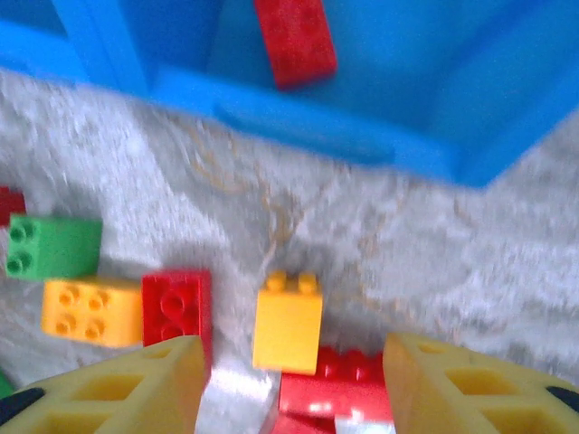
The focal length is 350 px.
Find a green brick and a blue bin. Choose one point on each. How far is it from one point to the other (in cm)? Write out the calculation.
Green brick: at (49, 248), depth ≈ 18.0 cm
Blue bin: at (445, 88), depth ≈ 18.7 cm
Gap across the image ≈ 22.3 cm
Depth gap = 18.7 − 18.0 = 0.7 cm
Total distance = √(gap across the image² + depth gap²) = √(22.3² + 0.7²) = 22.3 cm
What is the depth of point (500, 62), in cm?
14.2
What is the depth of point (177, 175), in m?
0.20
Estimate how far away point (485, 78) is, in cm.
15.0
